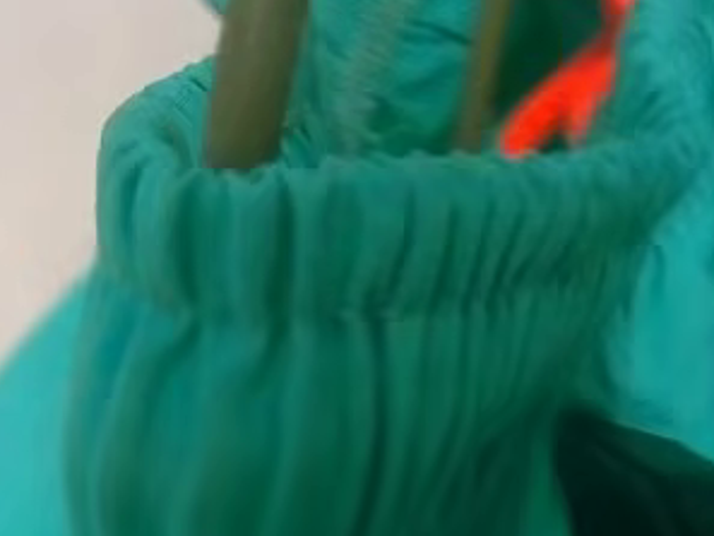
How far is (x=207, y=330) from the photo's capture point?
0.062 meters

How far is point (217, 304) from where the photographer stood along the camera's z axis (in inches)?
2.42

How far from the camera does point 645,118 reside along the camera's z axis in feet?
0.322

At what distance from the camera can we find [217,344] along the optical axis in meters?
0.062

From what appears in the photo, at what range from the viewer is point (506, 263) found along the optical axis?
0.238ft

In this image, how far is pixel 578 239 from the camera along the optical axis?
7.9 centimetres
